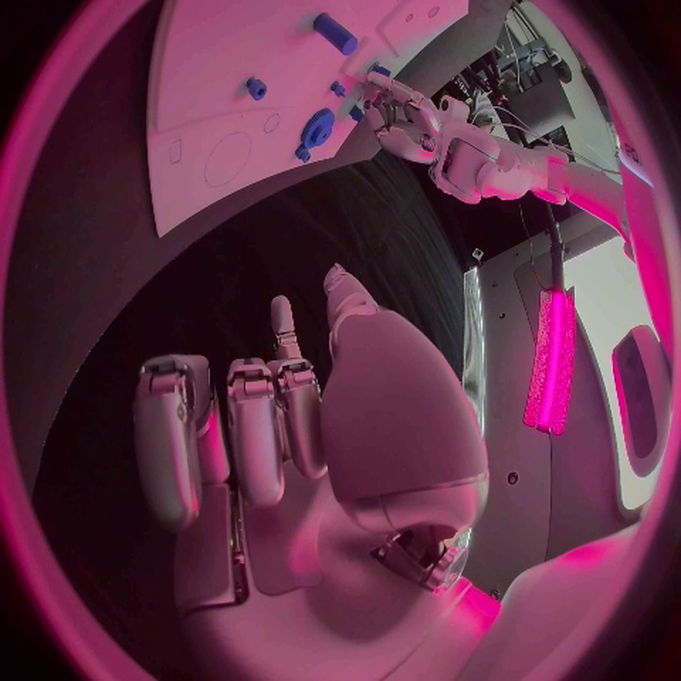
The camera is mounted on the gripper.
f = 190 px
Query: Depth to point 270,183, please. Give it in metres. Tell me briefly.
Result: Relative to the camera, point 270,183 sits at a depth of 0.281 m.
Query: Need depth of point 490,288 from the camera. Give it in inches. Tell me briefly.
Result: The depth of point 490,288 is 75.7 in.
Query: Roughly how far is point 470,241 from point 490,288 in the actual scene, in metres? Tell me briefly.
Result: The vector from point 470,241 to point 490,288 has a length of 0.688 m.
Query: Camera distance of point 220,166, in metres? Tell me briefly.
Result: The camera is separated from point 220,166 by 0.155 m.
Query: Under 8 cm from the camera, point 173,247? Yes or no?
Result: No
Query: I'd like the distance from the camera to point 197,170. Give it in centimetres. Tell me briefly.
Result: In camera coordinates, point 197,170 has a depth of 13.3 cm.
